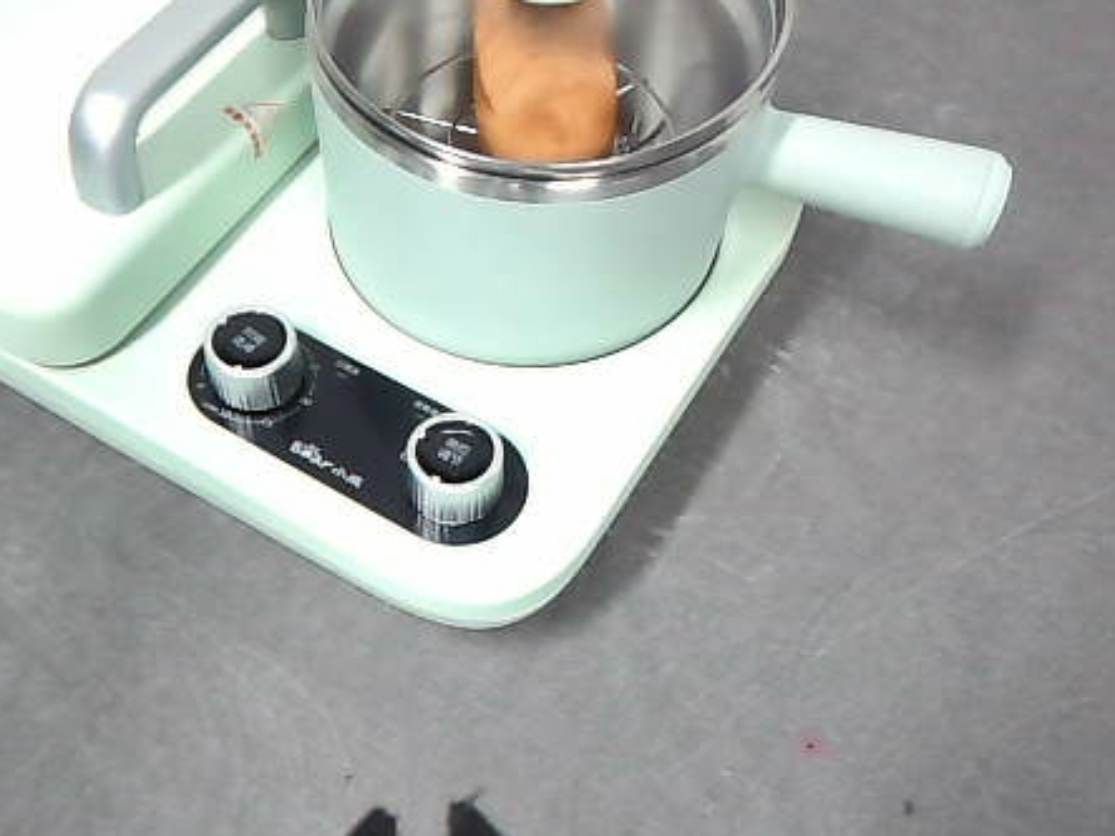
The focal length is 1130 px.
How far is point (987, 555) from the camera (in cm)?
44.1
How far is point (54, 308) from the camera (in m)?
0.392
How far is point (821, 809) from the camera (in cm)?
39.4
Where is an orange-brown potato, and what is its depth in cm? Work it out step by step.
Pixel: (544, 74)
Edge pixels: (476, 67), (615, 67)
Size in pixels = 615 - 476 = 139 px
Actual size ≈ 4.6 cm
Depth = focal length × actual size / size in pixels = 1130 × 4.6 / 139 = 37.4 cm
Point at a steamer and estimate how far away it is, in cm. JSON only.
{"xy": [539, 237], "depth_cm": 35.8}
